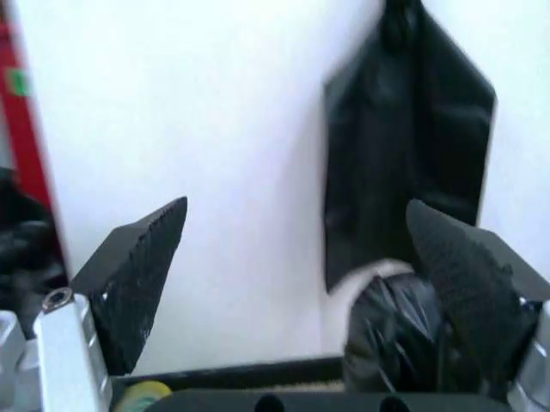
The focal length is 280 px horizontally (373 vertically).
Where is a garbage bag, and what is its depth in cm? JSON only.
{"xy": [409, 103], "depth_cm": 46.8}
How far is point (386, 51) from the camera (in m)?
0.44
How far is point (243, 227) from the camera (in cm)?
52.0
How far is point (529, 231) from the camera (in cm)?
55.2
